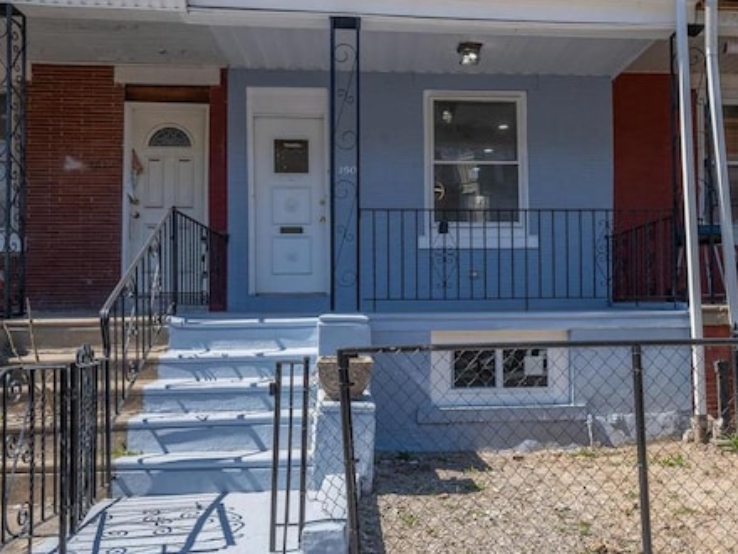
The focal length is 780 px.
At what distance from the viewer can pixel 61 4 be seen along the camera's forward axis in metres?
6.83

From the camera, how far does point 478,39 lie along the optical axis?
7.57 meters

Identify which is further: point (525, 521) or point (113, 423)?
point (113, 423)

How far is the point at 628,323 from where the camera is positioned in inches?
272

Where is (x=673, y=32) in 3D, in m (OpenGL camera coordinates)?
(2.86, 2.30, -7.14)

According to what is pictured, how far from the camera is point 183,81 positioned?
872 centimetres

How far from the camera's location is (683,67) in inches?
267

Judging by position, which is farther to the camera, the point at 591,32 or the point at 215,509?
the point at 591,32

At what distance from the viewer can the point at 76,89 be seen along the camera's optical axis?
28.9ft

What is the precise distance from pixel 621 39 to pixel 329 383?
15.4 feet

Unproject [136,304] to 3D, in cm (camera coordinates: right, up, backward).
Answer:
(-172, -21, -598)

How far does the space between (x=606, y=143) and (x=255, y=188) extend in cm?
398

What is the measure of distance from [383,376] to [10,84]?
394 cm

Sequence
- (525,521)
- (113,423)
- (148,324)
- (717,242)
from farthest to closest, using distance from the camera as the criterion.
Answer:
(717,242), (148,324), (113,423), (525,521)

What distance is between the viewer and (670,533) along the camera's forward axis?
4.30 metres

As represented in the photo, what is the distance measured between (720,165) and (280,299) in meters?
4.67

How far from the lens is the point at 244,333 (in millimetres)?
6457

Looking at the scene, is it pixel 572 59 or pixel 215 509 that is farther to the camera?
pixel 572 59

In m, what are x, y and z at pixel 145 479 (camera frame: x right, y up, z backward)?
(-1.44, -1.31, -5.18)

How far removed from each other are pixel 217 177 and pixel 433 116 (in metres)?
2.51

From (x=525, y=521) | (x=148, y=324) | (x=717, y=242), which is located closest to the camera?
(x=525, y=521)

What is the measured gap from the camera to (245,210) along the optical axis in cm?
863

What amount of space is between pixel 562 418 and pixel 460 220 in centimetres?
273
